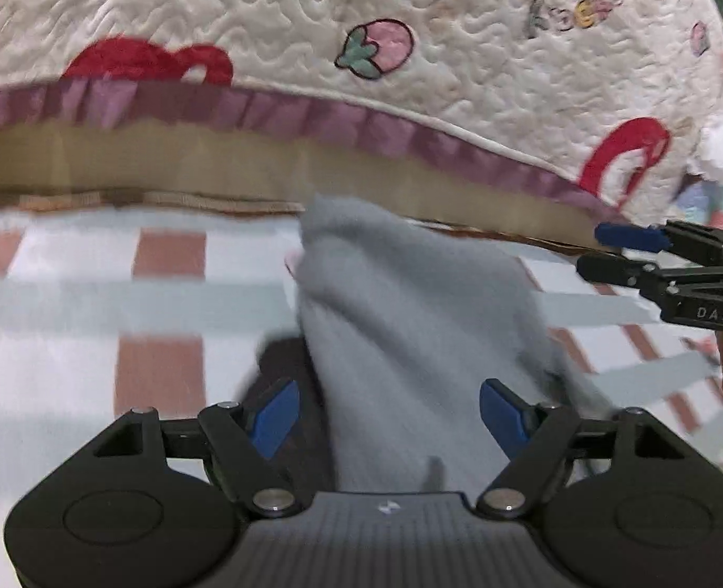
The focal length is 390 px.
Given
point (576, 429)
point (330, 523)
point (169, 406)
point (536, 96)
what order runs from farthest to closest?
point (536, 96) > point (169, 406) > point (576, 429) > point (330, 523)

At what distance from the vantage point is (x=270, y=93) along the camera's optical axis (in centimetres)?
34.2

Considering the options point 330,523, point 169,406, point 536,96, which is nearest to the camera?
point 330,523

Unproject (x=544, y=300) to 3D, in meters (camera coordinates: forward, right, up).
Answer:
(0.469, 0.236, -0.007)

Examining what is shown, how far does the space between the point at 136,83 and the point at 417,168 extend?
0.323 meters

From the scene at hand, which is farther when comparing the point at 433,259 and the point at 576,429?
the point at 433,259

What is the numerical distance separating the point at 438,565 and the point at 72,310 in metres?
0.328

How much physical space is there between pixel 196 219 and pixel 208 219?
1.3 centimetres

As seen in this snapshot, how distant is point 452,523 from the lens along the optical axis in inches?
2.15

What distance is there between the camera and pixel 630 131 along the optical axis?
1.398ft

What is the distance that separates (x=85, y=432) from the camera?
20.0 centimetres

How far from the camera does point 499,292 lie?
291 millimetres

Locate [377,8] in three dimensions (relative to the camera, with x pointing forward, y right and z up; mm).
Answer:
(301, 11, 271)

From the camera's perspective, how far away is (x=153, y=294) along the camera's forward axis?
29.8cm

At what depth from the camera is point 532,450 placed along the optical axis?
0.239 ft

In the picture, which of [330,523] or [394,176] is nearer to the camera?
[330,523]

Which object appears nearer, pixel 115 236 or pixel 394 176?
pixel 115 236

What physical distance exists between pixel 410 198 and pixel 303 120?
0.561 ft

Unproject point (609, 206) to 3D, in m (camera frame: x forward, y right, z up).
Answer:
(0.485, 0.363, 0.132)

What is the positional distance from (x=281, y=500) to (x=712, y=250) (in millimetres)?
294

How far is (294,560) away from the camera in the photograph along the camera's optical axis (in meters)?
0.048

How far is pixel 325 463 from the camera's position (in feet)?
0.791

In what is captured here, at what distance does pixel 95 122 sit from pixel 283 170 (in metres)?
0.215
